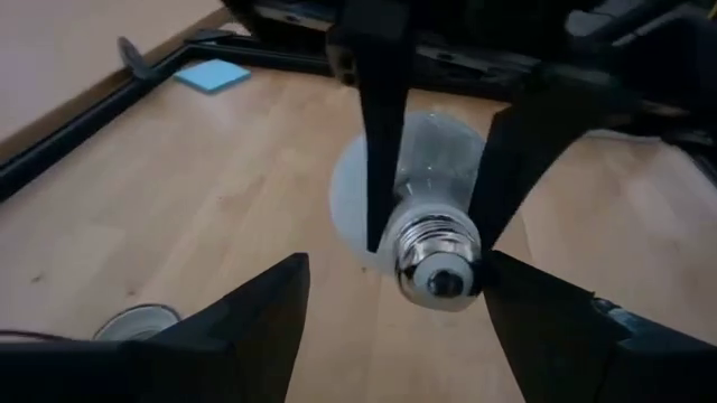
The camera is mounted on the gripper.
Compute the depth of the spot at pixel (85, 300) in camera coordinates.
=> 10.1 in
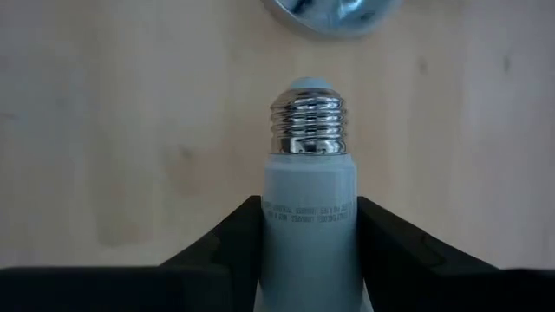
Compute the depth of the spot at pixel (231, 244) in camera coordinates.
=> 2.6 in
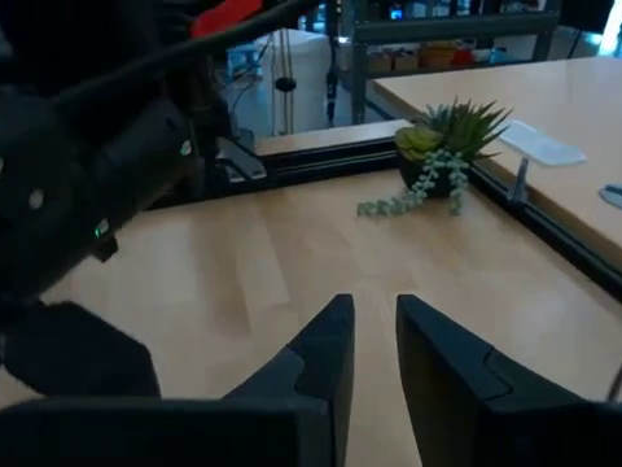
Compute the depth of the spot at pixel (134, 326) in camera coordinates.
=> 15.7 in
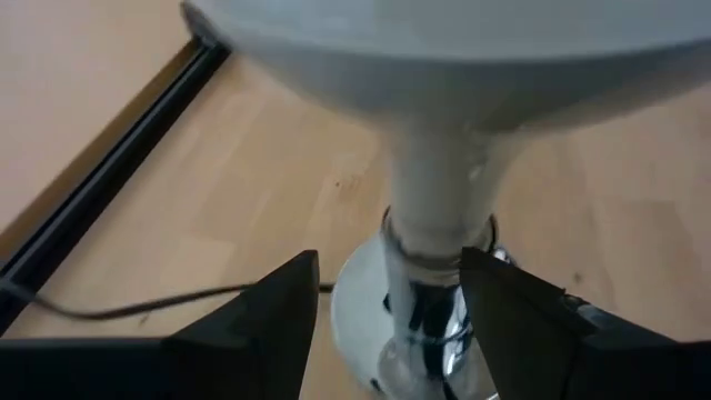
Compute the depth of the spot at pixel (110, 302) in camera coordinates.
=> 8.7 in
